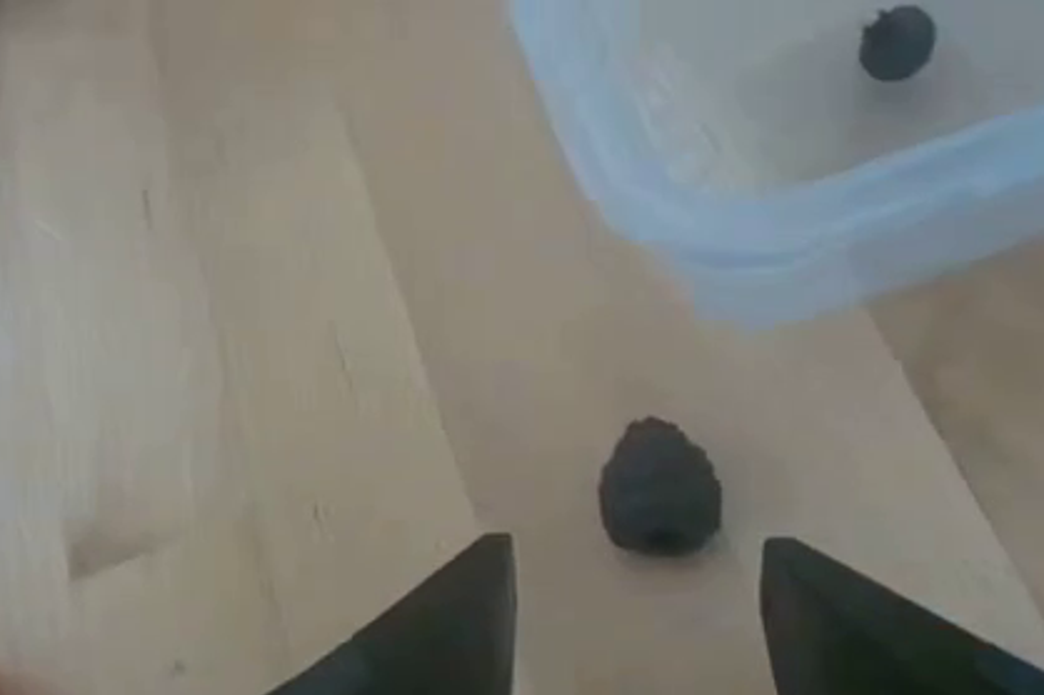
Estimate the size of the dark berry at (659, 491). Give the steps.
Real size ≈ 2.6 cm
Endpoints: (659, 418), (659, 556)
Size in the image = 556 - 418 = 138 px
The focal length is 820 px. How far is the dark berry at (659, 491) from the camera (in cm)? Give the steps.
Distance from the camera = focal length * real size / size in the image = 820 * 2.6 / 138 = 15.4 cm
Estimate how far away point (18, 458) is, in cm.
19.1
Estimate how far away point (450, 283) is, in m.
0.185
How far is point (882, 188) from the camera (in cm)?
12.1
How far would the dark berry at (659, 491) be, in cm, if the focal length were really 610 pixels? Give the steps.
Distance from the camera = focal length * real size / size in the image = 610 * 2.6 / 138 = 11.5 cm
